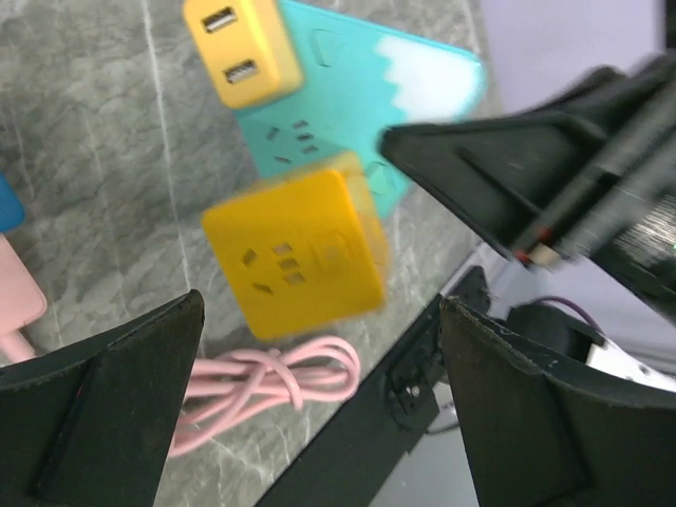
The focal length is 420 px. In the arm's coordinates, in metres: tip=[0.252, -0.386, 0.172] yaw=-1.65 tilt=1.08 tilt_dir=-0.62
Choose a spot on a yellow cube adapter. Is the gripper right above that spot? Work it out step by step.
Yellow cube adapter: at (299, 243)
Where the gripper would land: (287, 299)
Offset right in the picture ≈ -0.002 m
Offset up in the picture ≈ 0.022 m
Picture right, in the arm's axes = (cos(yaw), sin(yaw)) = (cos(-1.65), sin(-1.65)) = (-0.079, -0.997)
Picture up, in the arm's axes = (-sin(yaw), cos(yaw)) = (0.997, -0.079)
Move = offset right × picture right + offset up × picture up = -0.002 × (-0.079, -0.997) + 0.022 × (0.997, -0.079) = (0.022, 0.000) m
New position = tip + move = (0.252, -0.386) + (0.022, 0.000) = (0.274, -0.386) m
Distance to move = √(0.022² + 0.000²) = 0.022 m
Lined up (within 0.02 m)? 0.022 ≥ 0.02, so no
